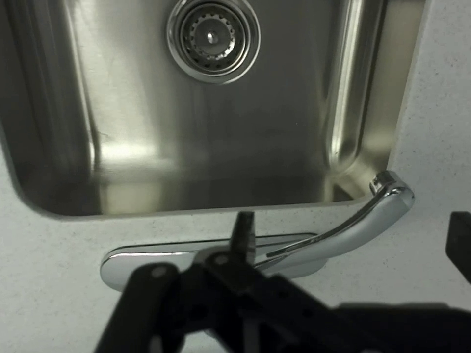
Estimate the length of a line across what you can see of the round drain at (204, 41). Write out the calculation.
Physical size ~ 12.0 cm
Endpoints: (168, 41), (259, 41)
Size in pixels = 259 - 168 = 91 px
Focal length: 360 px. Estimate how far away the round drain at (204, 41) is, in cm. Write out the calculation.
Depth = focal length * physical size / size in pixels = 360 * 12.0 / 91 = 47.5 cm
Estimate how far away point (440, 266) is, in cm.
50.5
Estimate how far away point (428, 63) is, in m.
0.368
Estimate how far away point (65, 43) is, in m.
0.417
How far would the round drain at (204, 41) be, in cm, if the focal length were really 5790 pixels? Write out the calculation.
Depth = focal length * physical size / size in pixels = 5790 * 12.0 / 91 = 763.5 cm
